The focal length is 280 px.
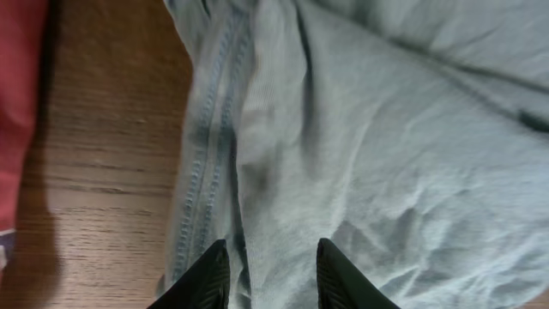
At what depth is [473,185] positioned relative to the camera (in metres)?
0.133

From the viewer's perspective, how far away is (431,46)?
11.2cm

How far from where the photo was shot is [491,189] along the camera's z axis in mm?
135

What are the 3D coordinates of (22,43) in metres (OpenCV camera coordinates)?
(-0.083, -0.037, 0.091)

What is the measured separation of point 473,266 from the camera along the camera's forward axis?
0.146m

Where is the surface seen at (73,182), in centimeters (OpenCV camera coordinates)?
(-8.7, 1.2, 11.8)

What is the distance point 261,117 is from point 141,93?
0.048 m

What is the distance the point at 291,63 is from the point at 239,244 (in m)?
0.083

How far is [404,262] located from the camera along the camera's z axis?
0.143 metres

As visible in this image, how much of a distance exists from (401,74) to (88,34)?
12.0 centimetres

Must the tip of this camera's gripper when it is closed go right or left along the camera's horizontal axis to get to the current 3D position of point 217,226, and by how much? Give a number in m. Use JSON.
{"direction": "left", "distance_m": 0.025}

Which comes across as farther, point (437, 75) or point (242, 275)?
point (242, 275)

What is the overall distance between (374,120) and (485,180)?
0.067 m

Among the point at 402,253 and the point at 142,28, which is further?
the point at 402,253

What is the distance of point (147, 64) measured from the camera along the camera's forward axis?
0.106 meters

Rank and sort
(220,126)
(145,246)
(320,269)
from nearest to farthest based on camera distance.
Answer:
1. (320,269)
2. (220,126)
3. (145,246)

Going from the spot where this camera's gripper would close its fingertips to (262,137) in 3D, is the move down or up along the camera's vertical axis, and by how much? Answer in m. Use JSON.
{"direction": "up", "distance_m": 0.041}

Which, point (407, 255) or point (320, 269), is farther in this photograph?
point (407, 255)

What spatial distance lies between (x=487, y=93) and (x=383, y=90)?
49 millimetres

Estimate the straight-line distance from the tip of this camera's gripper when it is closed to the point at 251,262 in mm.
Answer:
43

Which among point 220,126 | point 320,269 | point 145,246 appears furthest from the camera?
point 145,246

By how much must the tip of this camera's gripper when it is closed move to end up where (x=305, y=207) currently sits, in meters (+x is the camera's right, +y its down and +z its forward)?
(0.015, -0.010, 0.031)

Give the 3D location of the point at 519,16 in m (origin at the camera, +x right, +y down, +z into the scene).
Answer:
(0.100, -0.057, 0.113)

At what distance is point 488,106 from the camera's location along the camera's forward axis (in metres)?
0.122

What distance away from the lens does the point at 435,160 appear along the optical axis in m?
0.127

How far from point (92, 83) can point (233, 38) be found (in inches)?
2.27

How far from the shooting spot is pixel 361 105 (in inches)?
4.51
